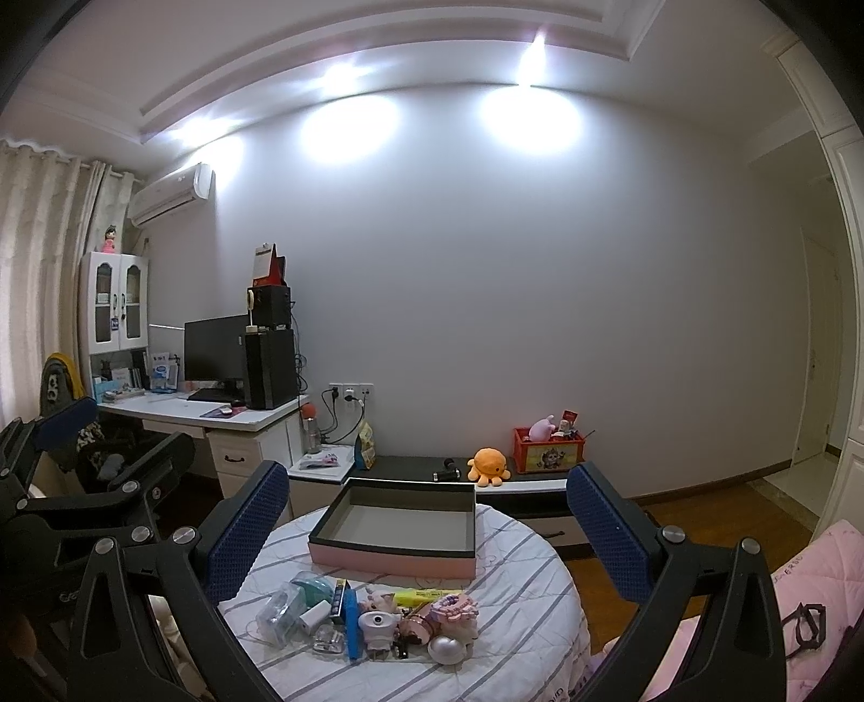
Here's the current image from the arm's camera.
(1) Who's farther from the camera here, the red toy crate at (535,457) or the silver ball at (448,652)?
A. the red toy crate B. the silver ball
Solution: A. the red toy crate
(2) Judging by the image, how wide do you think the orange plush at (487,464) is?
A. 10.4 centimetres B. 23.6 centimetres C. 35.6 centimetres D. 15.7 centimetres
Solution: D. 15.7 centimetres
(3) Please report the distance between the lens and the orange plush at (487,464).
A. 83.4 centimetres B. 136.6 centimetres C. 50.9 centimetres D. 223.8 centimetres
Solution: B. 136.6 centimetres
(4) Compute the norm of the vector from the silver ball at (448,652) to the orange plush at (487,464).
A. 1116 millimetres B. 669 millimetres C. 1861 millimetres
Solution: A. 1116 millimetres
